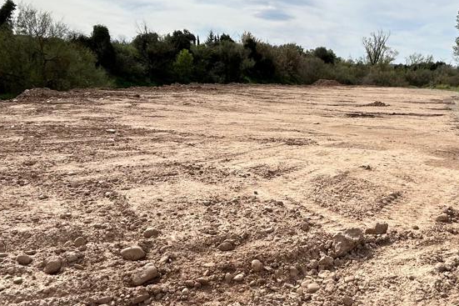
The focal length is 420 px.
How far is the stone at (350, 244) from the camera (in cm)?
336.1
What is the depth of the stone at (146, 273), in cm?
285.5
